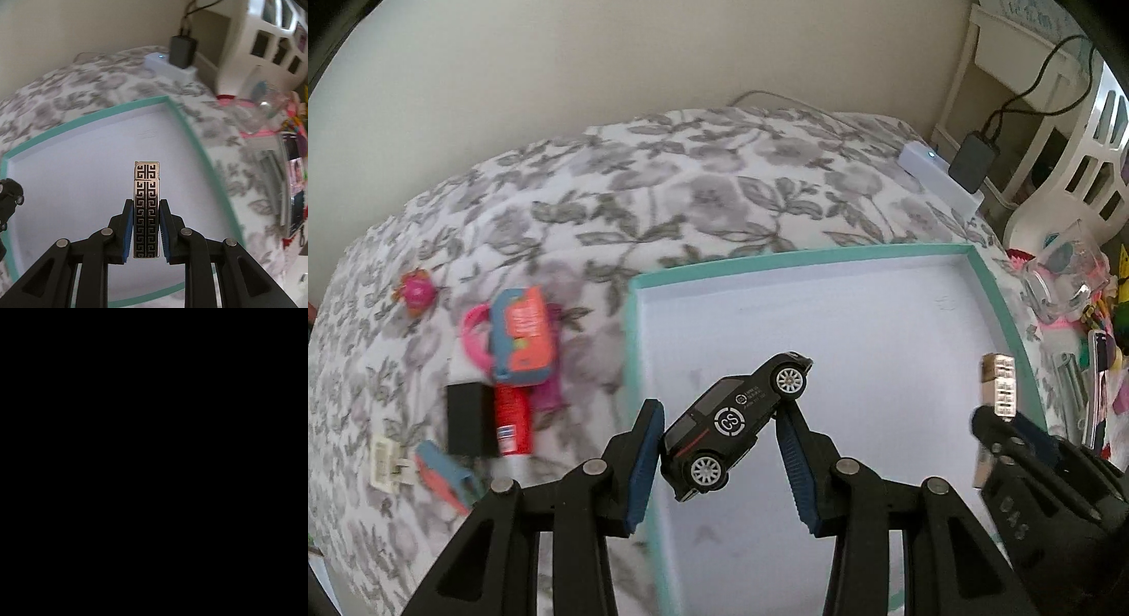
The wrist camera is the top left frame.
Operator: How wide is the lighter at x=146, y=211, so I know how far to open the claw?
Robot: 1.9 centimeters.
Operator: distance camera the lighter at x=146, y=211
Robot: 11.0 centimeters.
